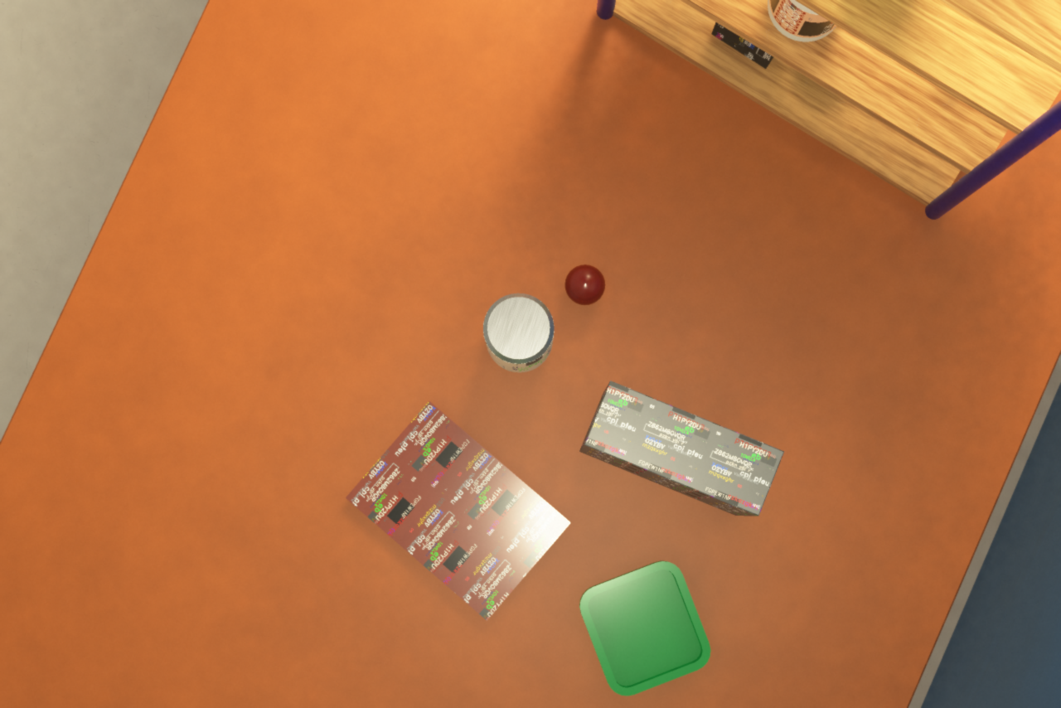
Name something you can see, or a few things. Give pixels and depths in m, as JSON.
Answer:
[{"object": "ball", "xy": [584, 284], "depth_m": 1.926}, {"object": "box", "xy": [681, 451], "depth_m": 1.755}]

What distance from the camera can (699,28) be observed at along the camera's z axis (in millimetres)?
1969

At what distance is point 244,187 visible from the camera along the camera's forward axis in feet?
6.48

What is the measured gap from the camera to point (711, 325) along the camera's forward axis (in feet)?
6.44

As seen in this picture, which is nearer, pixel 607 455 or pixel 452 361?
pixel 607 455

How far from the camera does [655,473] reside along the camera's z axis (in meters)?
1.76

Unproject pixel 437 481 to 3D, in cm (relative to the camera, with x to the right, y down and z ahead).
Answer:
(-9.1, 12.4, 194.1)

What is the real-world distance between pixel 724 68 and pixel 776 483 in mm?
414

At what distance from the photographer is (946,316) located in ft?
6.44

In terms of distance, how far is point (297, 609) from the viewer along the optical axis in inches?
76.42

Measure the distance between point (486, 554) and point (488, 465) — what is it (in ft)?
0.28

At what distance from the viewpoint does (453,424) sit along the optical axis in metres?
1.95

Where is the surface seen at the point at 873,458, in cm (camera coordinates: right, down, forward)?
(33.7, 10.2, 195.2)

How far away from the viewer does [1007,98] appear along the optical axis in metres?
1.59

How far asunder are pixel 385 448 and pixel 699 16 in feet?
1.73

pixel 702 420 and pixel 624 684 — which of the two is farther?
pixel 624 684

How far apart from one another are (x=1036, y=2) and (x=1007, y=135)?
0.59m
